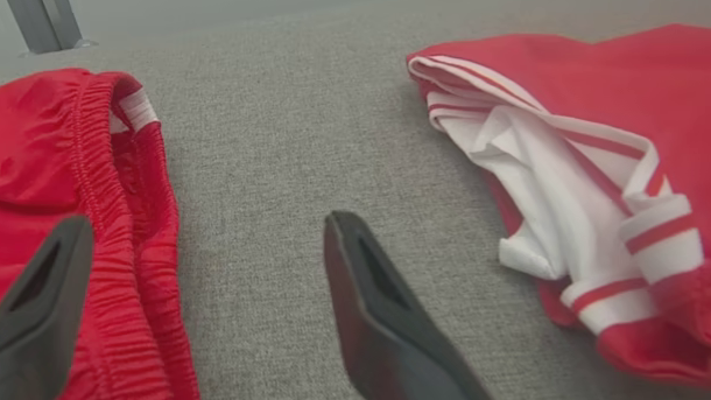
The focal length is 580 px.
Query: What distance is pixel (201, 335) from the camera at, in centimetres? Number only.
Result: 19.5
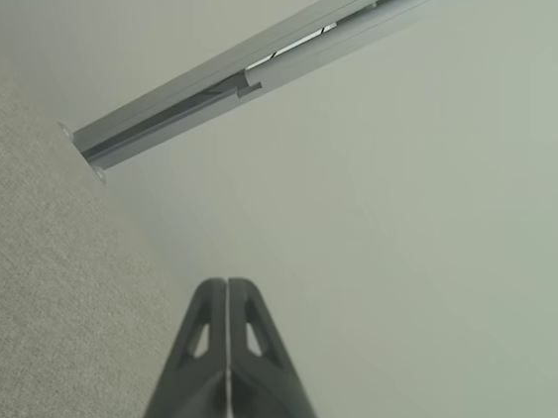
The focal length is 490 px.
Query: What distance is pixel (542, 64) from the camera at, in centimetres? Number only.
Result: 69.8
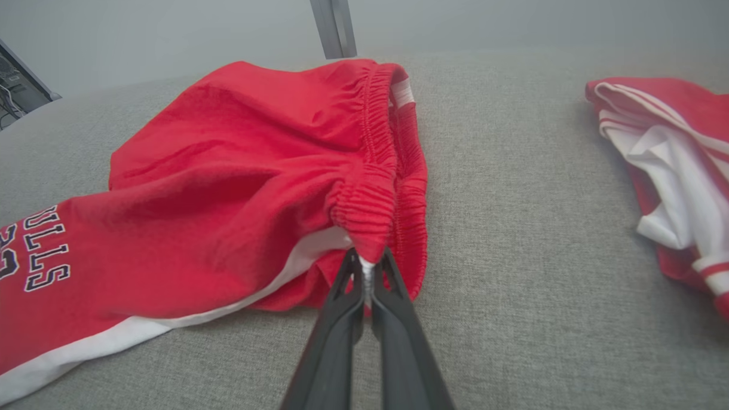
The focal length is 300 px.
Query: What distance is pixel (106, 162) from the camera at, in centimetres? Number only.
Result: 28.9
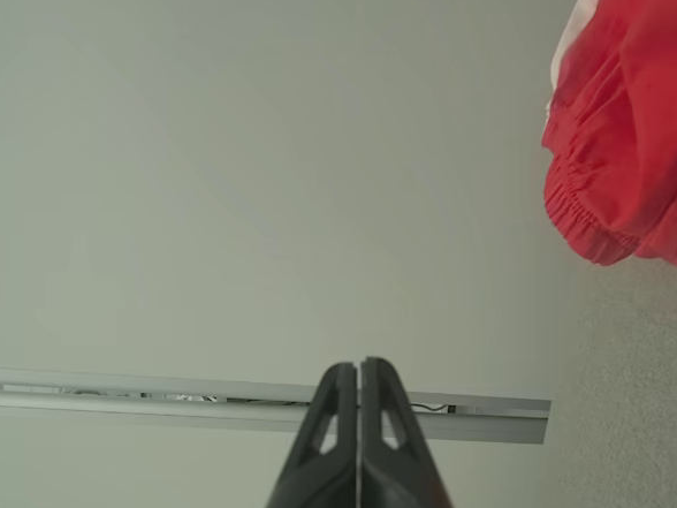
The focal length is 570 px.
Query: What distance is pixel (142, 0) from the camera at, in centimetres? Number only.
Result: 51.9
